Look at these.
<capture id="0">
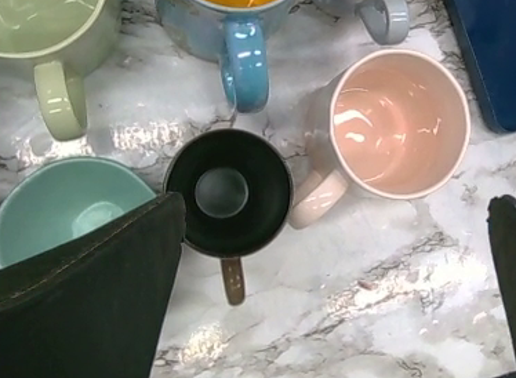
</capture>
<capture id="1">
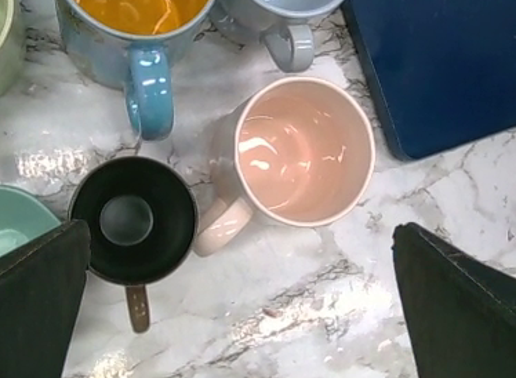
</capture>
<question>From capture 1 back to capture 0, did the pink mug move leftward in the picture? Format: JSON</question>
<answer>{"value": "no"}</answer>
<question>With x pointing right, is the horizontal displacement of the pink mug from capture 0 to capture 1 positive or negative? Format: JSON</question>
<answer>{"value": "negative"}</answer>
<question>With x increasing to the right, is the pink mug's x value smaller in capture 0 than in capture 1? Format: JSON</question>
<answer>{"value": "no"}</answer>
